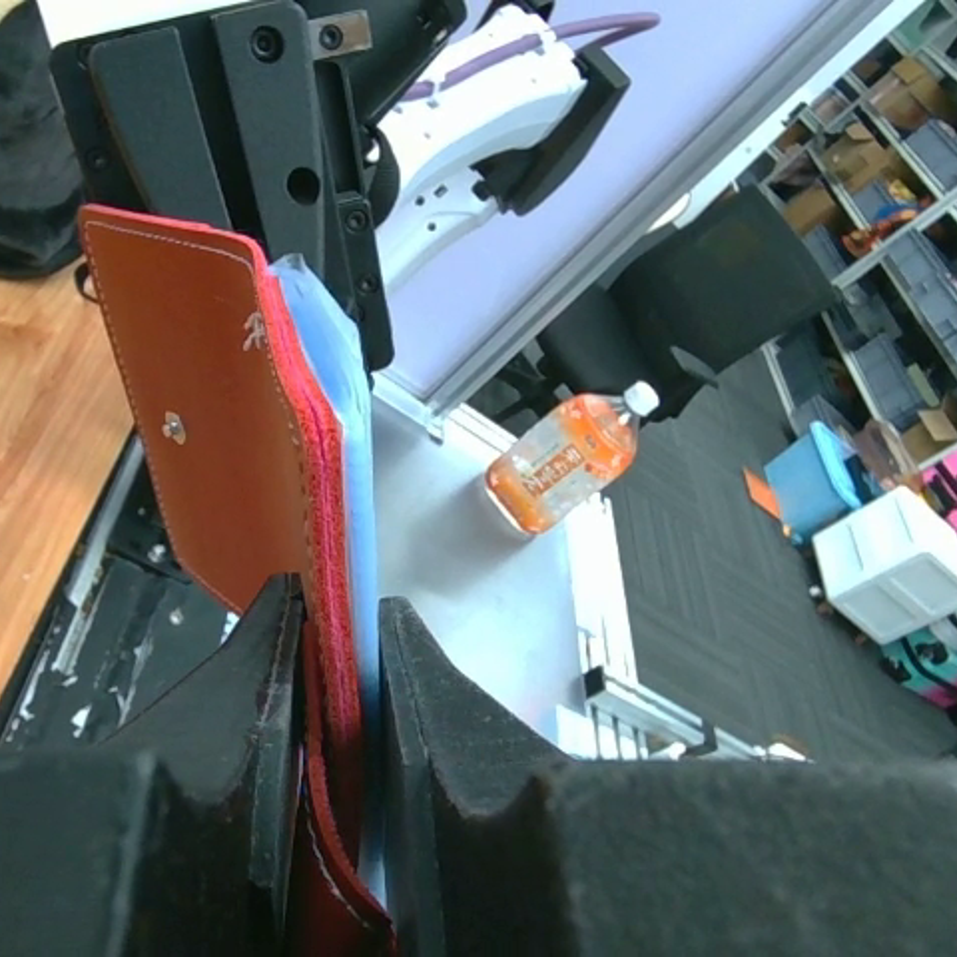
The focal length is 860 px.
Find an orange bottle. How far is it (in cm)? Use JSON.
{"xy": [563, 463], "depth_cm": 89.3}
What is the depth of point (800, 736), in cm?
285.7
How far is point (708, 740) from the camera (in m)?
0.898
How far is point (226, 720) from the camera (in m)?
0.085
